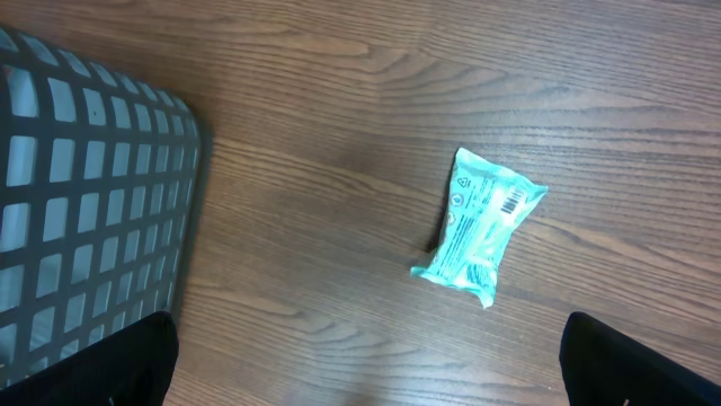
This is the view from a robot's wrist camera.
Question: Seen from the camera, which is farther off, the spot at [697, 331] or the spot at [193, 377]?
Answer: spot at [193, 377]

Question: Report the point-to-point distance between the spot at [349, 43] and the spot at [697, 331]. In cm, please. Just the number.
Answer: 41.9

Question: Depth estimate for the spot at [612, 19], please. In cm, please. Just the number.
Answer: 31.3

Question: What's the distance to the spot at [419, 291] from the camera position in cm? Just the number.
Answer: 37.4

Question: whats closer to the camera the spot at [349, 43] or the spot at [567, 359]
Answer: spot at [567, 359]

Question: Find the distance between the spot at [648, 158] and the camera. In cm, please. Just the number.
Answer: 32.0

